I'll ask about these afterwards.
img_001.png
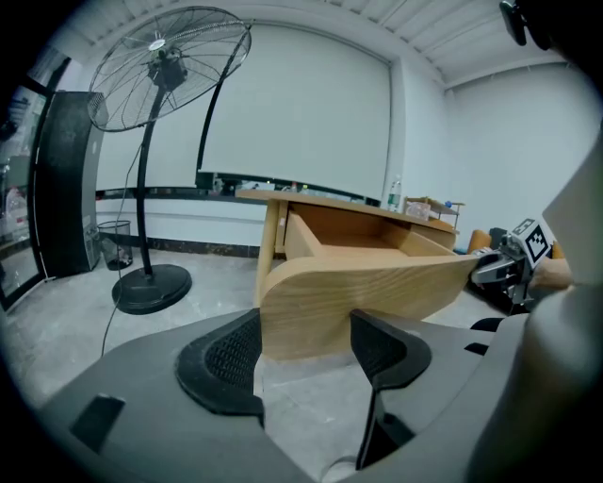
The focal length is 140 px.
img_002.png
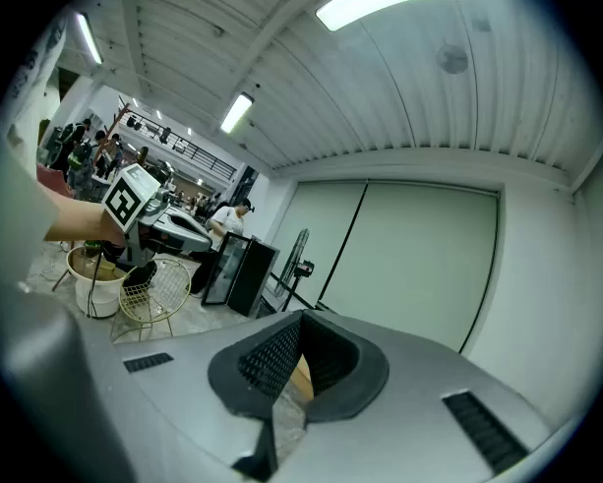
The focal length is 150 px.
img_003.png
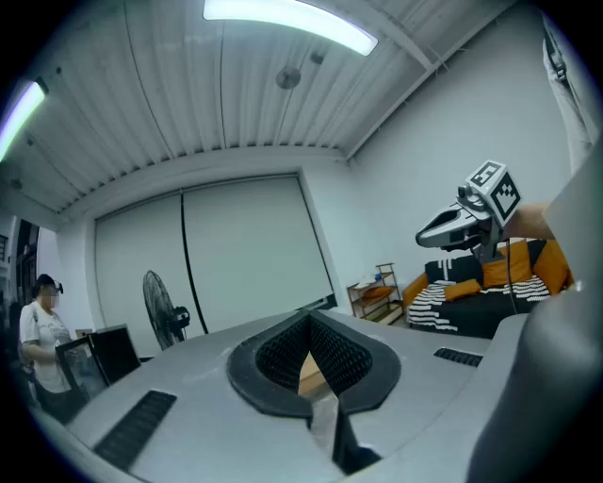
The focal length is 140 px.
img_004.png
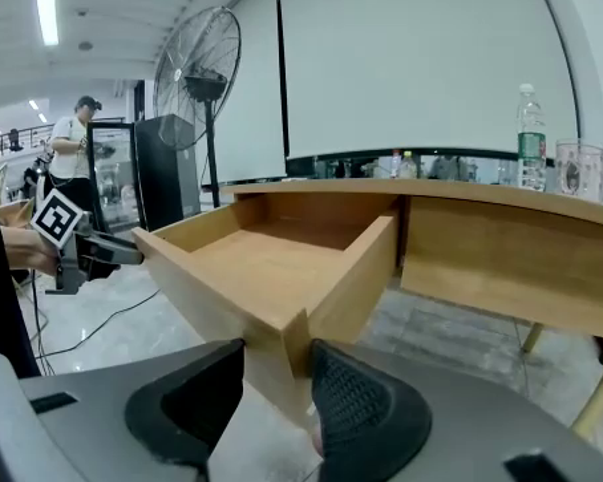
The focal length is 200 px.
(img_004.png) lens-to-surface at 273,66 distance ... 1283 millimetres
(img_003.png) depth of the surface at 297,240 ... 1936 millimetres
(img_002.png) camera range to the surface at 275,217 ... 3141 millimetres
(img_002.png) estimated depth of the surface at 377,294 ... 1512 millimetres
